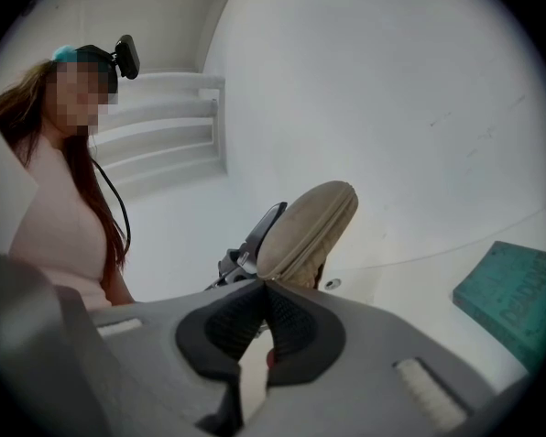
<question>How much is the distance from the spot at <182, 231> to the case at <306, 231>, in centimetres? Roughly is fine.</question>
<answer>93 cm</answer>
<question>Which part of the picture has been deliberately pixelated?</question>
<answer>The person's face.</answer>
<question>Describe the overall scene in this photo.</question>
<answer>A wide-angle view from a gripper shows its dark jaws in front of a tan, padded-looking object, with a teal box lying to the right on a white surface. On the left, a person with long reddish-brown hair and a pale pink top wears a head strap with a dark device mounted on it. The background is mostly plain white, with some pale ledges or shelf-like shapes.</answer>
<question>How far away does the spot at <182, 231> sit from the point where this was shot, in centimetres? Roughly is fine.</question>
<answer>81 cm</answer>
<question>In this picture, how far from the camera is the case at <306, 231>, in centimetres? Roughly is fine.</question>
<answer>13 cm</answer>
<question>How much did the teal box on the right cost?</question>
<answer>Can't tell from the photo.</answer>
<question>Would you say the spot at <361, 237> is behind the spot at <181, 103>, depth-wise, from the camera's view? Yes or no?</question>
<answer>no</answer>
